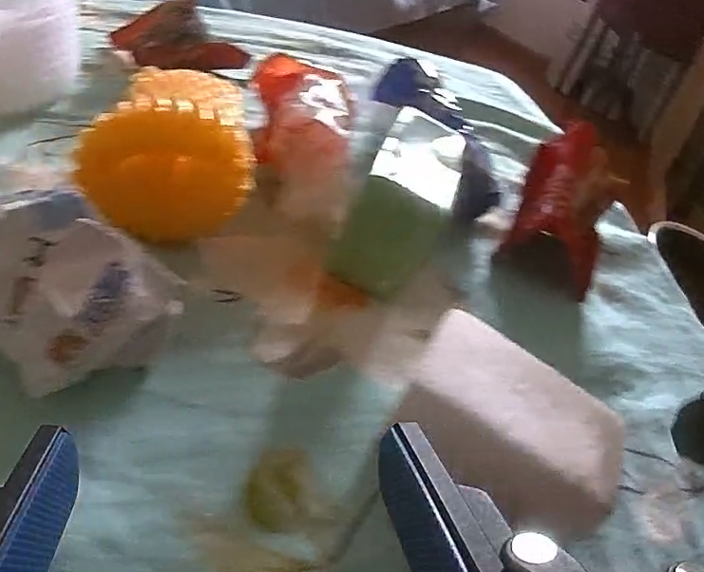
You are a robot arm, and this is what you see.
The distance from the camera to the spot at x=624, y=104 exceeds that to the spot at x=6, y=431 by 216.3 centimetres.
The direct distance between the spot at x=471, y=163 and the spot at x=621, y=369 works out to 13.3 centimetres.
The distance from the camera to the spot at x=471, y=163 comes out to 30.5 centimetres.
